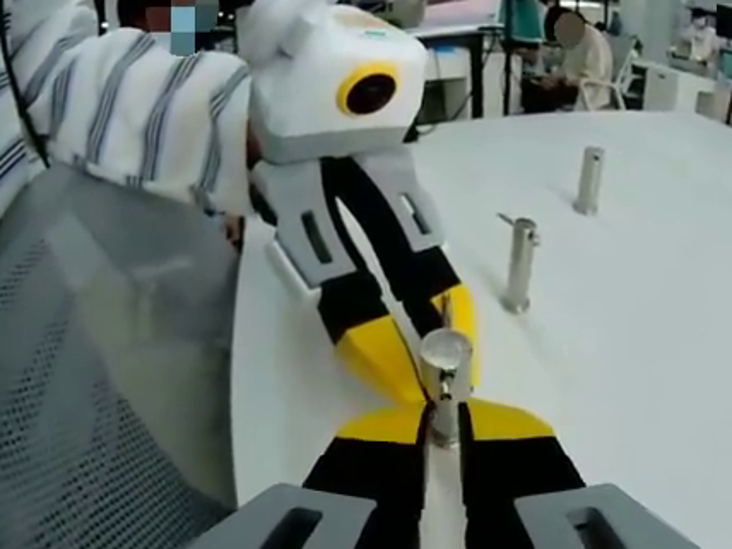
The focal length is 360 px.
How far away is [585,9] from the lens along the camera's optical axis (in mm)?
3690

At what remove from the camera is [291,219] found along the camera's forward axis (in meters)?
0.150

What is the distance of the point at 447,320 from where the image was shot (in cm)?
15.4

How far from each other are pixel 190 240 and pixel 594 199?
0.369 metres

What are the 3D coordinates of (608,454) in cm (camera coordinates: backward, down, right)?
(-13.1, 9.1, 11.0)

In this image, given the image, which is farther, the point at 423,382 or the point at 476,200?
the point at 476,200

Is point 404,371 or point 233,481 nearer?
point 404,371

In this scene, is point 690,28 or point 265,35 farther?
point 690,28

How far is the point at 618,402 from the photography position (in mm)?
150

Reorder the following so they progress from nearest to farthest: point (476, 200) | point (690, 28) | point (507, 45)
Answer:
point (476, 200), point (507, 45), point (690, 28)

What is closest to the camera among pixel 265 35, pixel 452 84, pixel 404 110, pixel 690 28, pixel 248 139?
pixel 265 35

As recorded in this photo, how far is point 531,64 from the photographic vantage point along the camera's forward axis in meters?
1.860

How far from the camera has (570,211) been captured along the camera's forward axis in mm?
306

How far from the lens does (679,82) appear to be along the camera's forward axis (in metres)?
1.932

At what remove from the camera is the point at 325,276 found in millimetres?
145

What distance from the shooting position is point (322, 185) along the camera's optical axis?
0.161 m

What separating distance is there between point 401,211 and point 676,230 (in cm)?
29.2

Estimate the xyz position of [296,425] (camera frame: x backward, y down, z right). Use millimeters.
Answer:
(-181, 80, -40)

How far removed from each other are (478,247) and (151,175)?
0.256 m

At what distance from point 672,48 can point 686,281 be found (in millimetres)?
5372

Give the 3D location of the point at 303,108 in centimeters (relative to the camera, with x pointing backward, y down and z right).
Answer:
(-13.2, -6.5, -2.7)

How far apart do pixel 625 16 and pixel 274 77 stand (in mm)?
6123

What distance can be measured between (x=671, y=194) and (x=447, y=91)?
2.101 m
